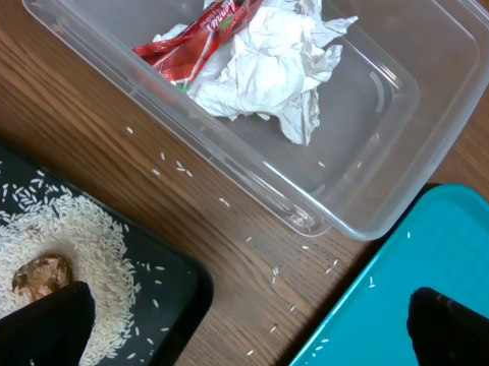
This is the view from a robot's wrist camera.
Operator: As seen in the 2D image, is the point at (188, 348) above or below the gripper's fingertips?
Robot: In the 2D image, the point at (188, 348) is below the gripper's fingertips.
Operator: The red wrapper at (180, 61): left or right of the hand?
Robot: From the hand's current position, the red wrapper at (180, 61) is to the left.
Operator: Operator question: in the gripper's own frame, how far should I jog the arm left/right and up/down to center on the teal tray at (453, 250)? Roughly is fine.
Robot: To line the gripper up with the teal tray at (453, 250) in its own frame, it should move 19 cm right and 12 cm down.
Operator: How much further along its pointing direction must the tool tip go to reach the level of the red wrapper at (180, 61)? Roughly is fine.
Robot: The forward distance from the fingertips along the tool axis to the red wrapper at (180, 61) is 20 cm.
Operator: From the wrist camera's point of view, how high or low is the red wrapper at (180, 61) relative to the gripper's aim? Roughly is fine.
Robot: Looking through the wrist camera, the vertical separation between the gripper's forward line and the red wrapper at (180, 61) is 5 cm up.
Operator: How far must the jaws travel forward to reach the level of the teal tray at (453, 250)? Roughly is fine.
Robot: The gripper's remaining advance to be level with the teal tray at (453, 250) is 18 cm.
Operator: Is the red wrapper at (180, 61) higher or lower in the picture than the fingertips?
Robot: In the picture, the red wrapper at (180, 61) appears higher than the fingertips.
